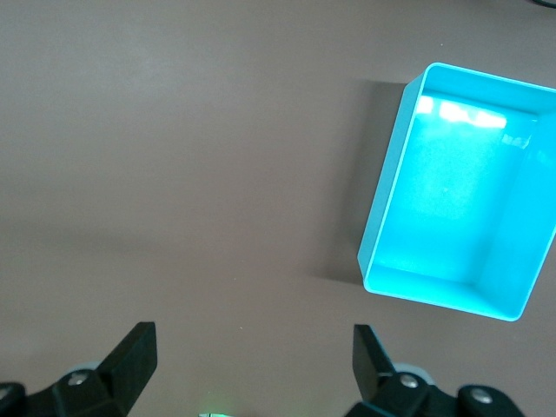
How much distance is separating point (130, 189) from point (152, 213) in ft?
0.17

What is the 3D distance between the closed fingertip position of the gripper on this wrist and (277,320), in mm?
469

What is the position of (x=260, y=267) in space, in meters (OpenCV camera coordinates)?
(-0.035, 0.100, 0.590)

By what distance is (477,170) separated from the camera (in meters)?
0.54

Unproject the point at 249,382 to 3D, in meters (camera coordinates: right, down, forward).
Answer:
(-0.058, 0.331, 0.641)

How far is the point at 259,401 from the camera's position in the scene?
65.0cm

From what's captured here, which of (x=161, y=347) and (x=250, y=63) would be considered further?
(x=161, y=347)

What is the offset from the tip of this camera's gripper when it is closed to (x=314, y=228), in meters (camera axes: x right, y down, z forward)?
(0.069, -0.027, 0.409)

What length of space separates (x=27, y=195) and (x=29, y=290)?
0.18 meters

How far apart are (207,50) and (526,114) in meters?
0.51

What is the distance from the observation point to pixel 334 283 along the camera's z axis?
0.59 m

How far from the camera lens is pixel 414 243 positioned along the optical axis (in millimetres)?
573

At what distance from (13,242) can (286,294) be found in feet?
1.61

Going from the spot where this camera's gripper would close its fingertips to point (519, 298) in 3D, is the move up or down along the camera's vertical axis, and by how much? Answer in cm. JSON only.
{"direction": "down", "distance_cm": 6.6}

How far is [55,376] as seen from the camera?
2.116 ft

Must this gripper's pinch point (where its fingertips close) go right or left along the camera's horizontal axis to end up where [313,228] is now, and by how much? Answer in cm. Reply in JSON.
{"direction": "right", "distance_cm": 6.7}

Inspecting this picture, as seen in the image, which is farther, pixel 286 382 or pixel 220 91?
pixel 286 382

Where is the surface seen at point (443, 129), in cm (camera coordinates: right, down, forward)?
(26.0, -12.7, 53.2)

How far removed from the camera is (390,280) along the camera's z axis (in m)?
0.54

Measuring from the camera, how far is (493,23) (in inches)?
19.68

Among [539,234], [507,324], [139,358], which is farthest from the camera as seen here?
[507,324]

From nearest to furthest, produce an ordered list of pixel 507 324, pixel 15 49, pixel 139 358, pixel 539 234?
pixel 139 358 < pixel 539 234 < pixel 15 49 < pixel 507 324

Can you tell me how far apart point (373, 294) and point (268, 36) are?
463 mm

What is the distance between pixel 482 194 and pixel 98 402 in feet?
1.98

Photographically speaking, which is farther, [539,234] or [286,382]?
[286,382]

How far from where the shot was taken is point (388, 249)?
0.58 meters

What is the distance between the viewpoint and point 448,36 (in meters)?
0.51
